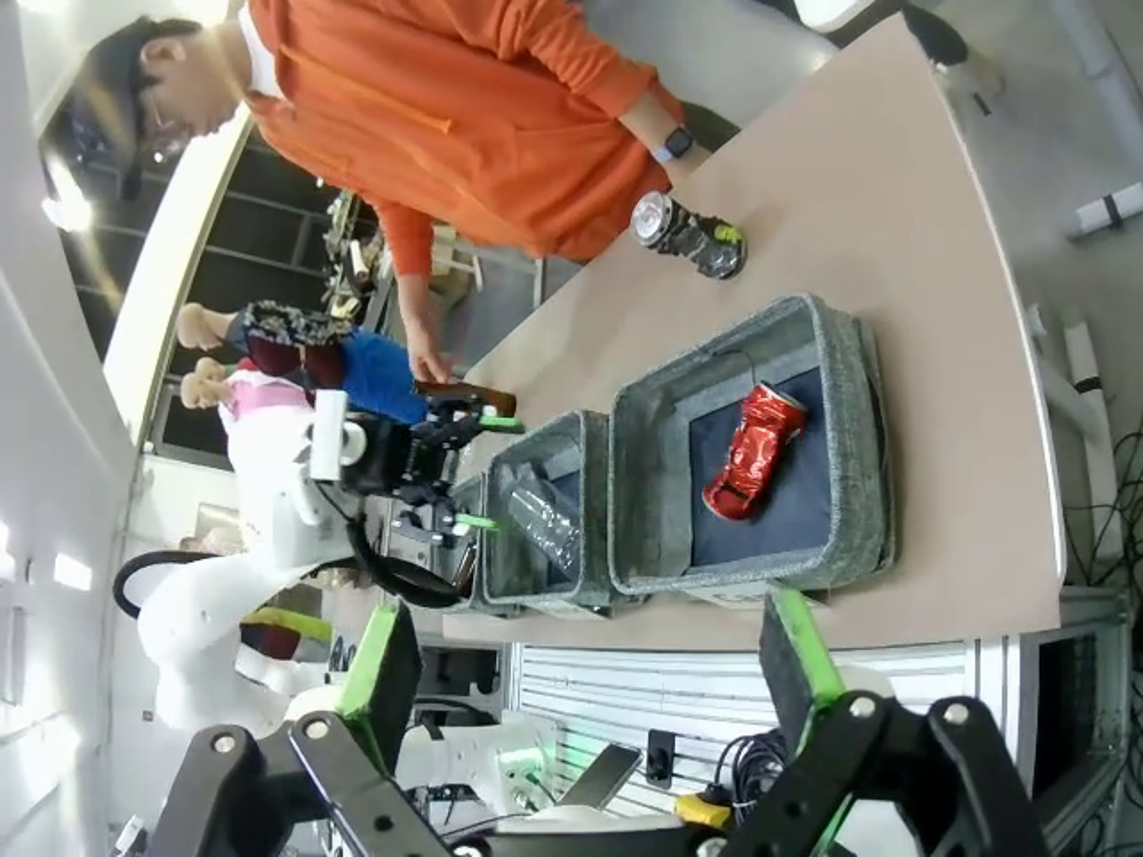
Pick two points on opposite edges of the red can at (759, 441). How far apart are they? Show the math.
True size ≈ 12.3 cm
Edge pixels: (722, 517), (783, 395)
Apparent size = √((783 − 722)² + (517 − 395)²) = 136 px
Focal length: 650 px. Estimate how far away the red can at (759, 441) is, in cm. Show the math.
Distance = focal length × true size / apparent size = 650 × 12.3 / 136 = 58.8 cm
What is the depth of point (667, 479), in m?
0.693
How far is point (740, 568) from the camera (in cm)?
57.8
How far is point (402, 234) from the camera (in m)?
1.068
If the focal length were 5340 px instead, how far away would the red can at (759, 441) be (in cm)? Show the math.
Distance = focal length × true size / apparent size = 5340 × 12.3 / 136 = 483.0 cm
